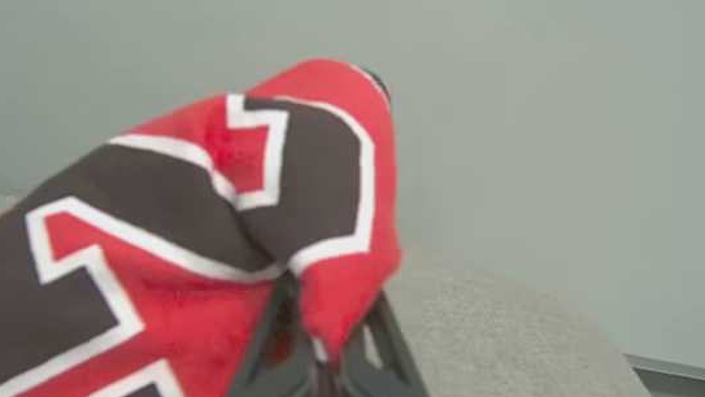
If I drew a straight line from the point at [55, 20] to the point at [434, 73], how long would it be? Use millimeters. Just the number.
285
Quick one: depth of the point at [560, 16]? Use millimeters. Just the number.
490
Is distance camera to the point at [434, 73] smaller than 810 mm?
yes
